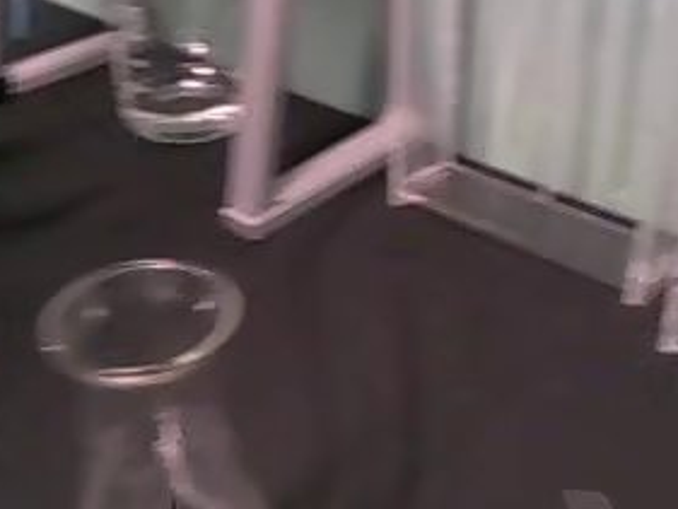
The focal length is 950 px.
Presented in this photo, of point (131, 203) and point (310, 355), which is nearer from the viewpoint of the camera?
point (310, 355)

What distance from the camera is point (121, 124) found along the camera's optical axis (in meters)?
0.65

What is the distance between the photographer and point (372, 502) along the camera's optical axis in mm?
364

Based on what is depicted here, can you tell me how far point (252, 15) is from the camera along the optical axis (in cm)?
48.2

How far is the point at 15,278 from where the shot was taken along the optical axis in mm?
490

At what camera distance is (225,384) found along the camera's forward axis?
0.42m

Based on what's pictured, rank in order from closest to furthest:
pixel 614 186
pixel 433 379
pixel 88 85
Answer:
pixel 433 379 → pixel 614 186 → pixel 88 85

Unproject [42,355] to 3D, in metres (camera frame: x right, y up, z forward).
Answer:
(-0.136, -0.047, 0.437)

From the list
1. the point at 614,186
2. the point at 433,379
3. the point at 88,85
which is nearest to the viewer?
the point at 433,379

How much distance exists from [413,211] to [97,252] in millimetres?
177

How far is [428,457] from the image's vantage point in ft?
1.26

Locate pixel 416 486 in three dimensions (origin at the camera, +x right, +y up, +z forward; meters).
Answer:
(0.030, -0.089, 0.370)

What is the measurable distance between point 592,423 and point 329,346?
0.12 m

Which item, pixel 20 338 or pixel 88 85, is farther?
pixel 88 85

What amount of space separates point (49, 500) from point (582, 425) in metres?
0.21

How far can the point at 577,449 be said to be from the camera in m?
0.39

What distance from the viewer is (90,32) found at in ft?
2.63

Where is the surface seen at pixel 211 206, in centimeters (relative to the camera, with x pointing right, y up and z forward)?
(-7.4, 2.8, 55.0)

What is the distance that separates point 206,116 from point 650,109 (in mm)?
277

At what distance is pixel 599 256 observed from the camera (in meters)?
0.49

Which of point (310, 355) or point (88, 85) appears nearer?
point (310, 355)

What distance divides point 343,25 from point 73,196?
211mm

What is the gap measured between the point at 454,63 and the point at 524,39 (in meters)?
0.04
